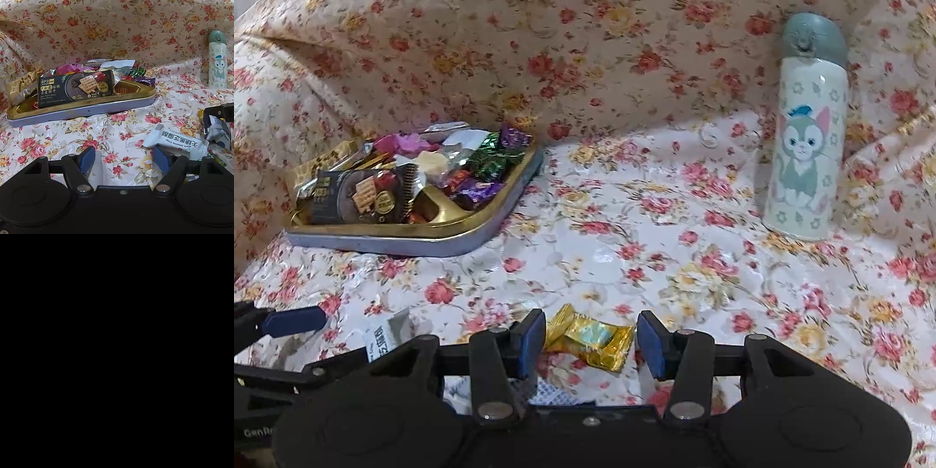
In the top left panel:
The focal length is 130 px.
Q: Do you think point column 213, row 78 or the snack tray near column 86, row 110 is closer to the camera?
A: the snack tray near column 86, row 110
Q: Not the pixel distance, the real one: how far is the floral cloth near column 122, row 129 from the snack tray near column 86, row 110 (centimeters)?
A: approx. 6.7 centimeters
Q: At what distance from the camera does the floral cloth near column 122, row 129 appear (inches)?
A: approx. 7.8 inches
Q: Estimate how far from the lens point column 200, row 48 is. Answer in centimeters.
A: approx. 34.6 centimeters
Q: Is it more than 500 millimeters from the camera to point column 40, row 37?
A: no
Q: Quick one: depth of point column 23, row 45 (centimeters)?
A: approx. 26.9 centimeters
